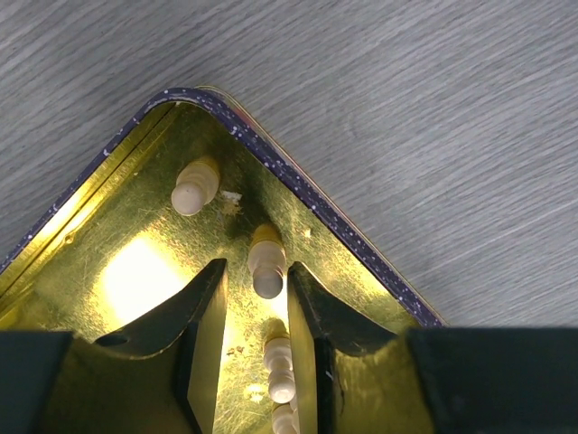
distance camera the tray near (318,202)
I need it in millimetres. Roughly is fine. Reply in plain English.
The tray near (318,202) sits 109 millimetres from the camera.
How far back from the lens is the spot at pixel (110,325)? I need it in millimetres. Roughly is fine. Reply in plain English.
The depth of the spot at pixel (110,325) is 173 millimetres.
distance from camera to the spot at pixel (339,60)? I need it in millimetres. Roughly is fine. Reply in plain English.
As far as I can tell, the spot at pixel (339,60) is 147 millimetres from the camera.
